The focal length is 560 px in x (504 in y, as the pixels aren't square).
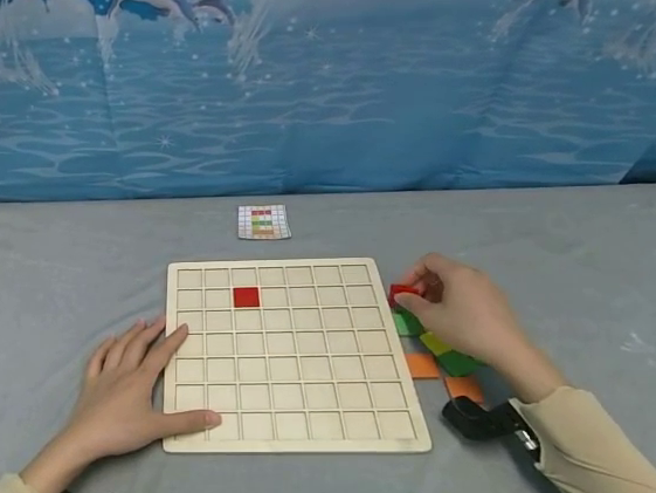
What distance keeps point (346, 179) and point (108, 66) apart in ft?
1.090

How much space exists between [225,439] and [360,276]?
0.235m

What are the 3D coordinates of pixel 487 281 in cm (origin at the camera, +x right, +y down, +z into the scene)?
(12.7, 3.1, 52.2)

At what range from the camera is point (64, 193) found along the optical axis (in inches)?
25.10

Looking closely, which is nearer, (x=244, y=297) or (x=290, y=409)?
(x=290, y=409)

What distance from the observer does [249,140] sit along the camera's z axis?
2.030 ft

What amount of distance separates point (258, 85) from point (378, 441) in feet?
1.242

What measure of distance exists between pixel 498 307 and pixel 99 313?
0.368 m

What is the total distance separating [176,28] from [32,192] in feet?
1.007

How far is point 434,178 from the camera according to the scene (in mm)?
738

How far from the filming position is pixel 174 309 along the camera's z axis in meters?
0.559

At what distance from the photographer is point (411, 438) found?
0.507 meters

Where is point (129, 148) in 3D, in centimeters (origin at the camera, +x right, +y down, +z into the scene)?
(-21.7, -12.2, 58.9)

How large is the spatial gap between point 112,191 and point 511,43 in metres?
0.455

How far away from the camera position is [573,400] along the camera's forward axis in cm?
45.7

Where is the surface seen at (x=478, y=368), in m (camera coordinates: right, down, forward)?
(0.128, 0.122, 0.565)

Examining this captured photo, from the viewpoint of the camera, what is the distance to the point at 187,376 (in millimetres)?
513

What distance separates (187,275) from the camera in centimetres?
59.1

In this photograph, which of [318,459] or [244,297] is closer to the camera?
[318,459]

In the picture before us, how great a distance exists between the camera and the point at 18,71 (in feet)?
1.608
